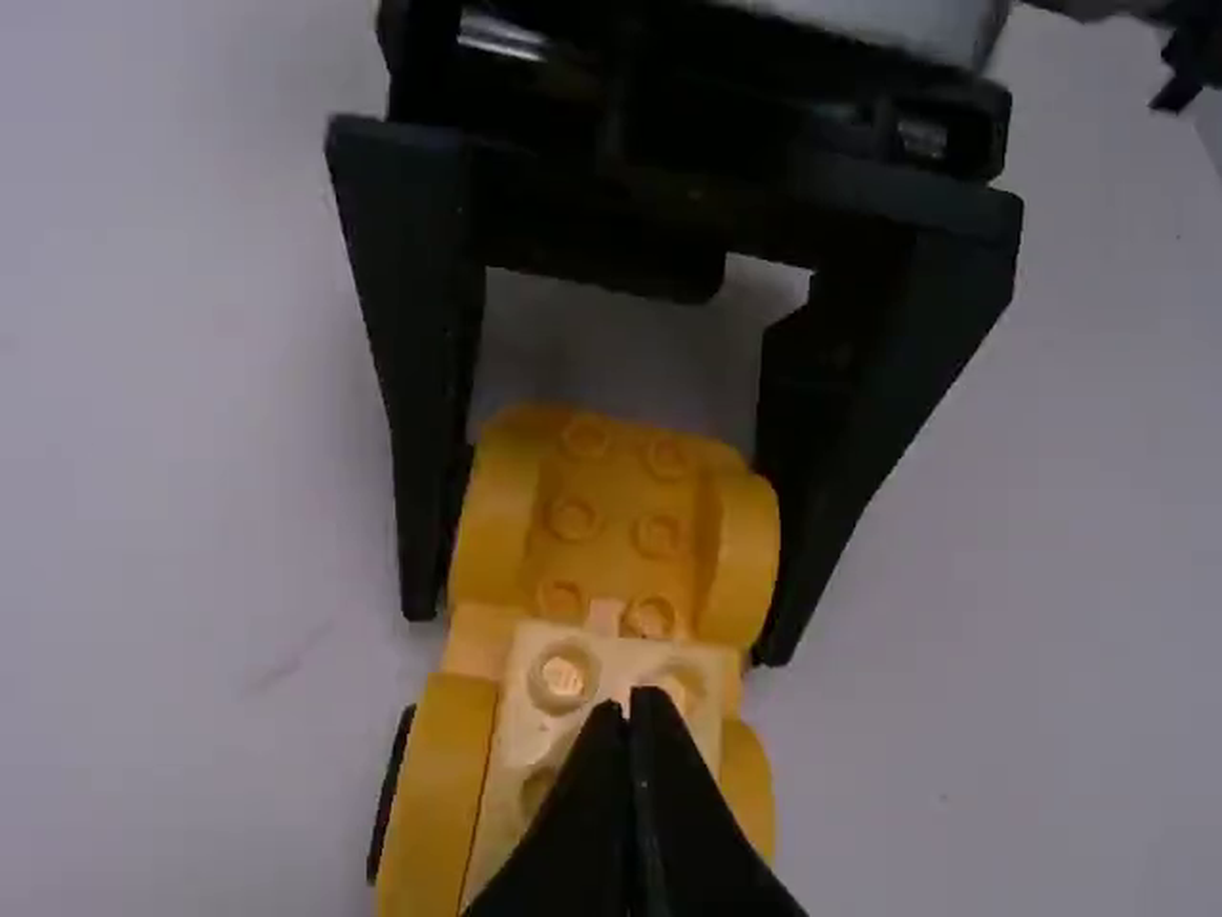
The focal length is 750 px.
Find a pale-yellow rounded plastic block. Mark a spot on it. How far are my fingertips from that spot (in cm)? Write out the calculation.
Where the fingertips would meet: at (631, 736), depth ~ 9.5 cm
Pale-yellow rounded plastic block: at (434, 810), depth ~ 10.2 cm
Ahead = object depth - fingertip depth = 10.2 - 9.5 = 0.7 cm
Right of the fingertips ~ -2.7 cm
Down from the fingertips ~ 1.3 cm
Straight-line distance = sqrt(ahead**2 + right**2 + down**2) = sqrt(0.7**2 + (-2.7)**2 + 1.3**2) = 3.1 cm
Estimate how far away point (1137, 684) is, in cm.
17.4
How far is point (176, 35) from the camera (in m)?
0.196
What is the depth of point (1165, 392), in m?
0.224
